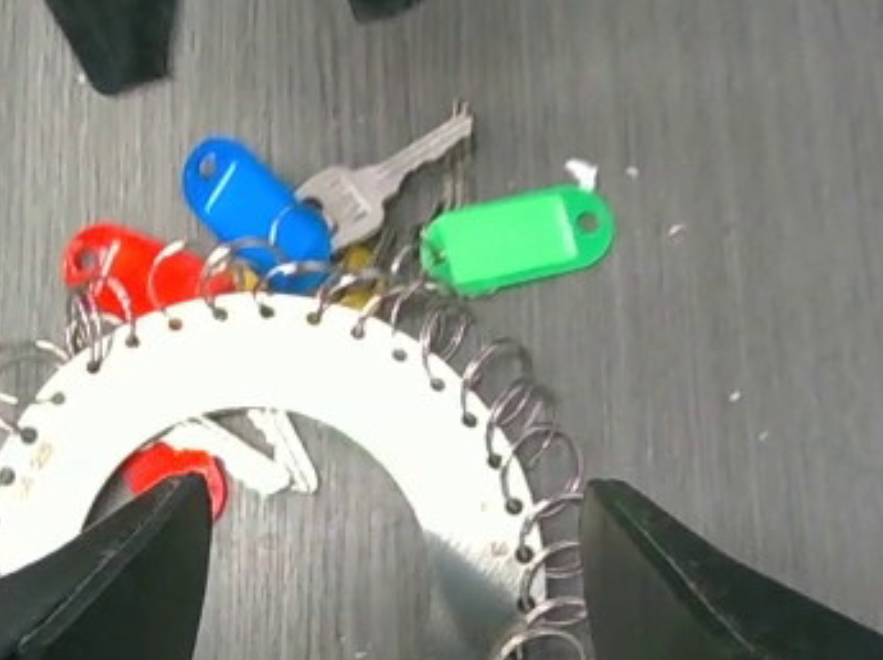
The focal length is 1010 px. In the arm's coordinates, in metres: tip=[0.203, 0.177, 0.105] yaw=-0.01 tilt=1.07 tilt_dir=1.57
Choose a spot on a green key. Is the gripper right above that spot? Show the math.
Green key: at (541, 234)
Where the gripper would land: (401, 531)
Error right in the image ~ 0.035 m
Error up in the image ~ 0.073 m
Image right, in the arm's axes = (cos(yaw), sin(yaw)) = (cos(-0.01), sin(-0.01)) = (1.000, -0.010)
Image up, in the arm's axes = (-sin(yaw), cos(yaw)) = (0.010, 1.000)
Move = error right * image right + error up * image up = 0.035 * (1.000, -0.010) + 0.073 * (0.010, 1.000) = (0.036, 0.073) m
Target = tip + move = (0.203, 0.177) + (0.036, 0.073) = (0.239, 0.250) m
Length of the move = sqrt(0.036**2 + 0.073**2) = 0.081 m
Lined up (within 0.02 m)? 0.081 >= 0.02, so no
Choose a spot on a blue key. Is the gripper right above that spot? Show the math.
Blue key: at (234, 195)
Where the gripper would land: (401, 531)
Error right in the image ~ -0.042 m
Error up in the image ~ 0.084 m
Image right, in the arm's axes = (cos(yaw), sin(yaw)) = (cos(-0.01), sin(-0.01)) = (1.000, -0.010)
Image up, in the arm's axes = (-sin(yaw), cos(yaw)) = (0.010, 1.000)
Move = error right * image right + error up * image up = -0.042 * (1.000, -0.010) + 0.084 * (0.010, 1.000) = (-0.041, 0.084) m
Target = tip + move = (0.203, 0.177) + (-0.041, 0.084) = (0.162, 0.261) m
Length of the move = sqrt((-0.041)**2 + 0.084**2) = 0.093 m
Lined up (within 0.02 m)? 0.093 >= 0.02, so no
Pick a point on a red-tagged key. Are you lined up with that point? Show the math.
Red-tagged key: at (126, 267)
Where the gripper would land: (401, 531)
Error right in the image ~ -0.070 m
Error up in the image ~ 0.066 m
Image right, in the arm's axes = (cos(yaw), sin(yaw)) = (cos(-0.01), sin(-0.01)) = (1.000, -0.010)
Image up, in the arm's axes = (-sin(yaw), cos(yaw)) = (0.010, 1.000)
Move = error right * image right + error up * image up = -0.070 * (1.000, -0.010) + 0.066 * (0.010, 1.000) = (-0.069, 0.067) m
Target = tip + move = (0.203, 0.177) + (-0.069, 0.067) = (0.134, 0.244) m
Length of the move = sqrt((-0.069)**2 + 0.067**2) = 0.096 m
Lined up (within 0.02 m)? 0.096 >= 0.02, so no
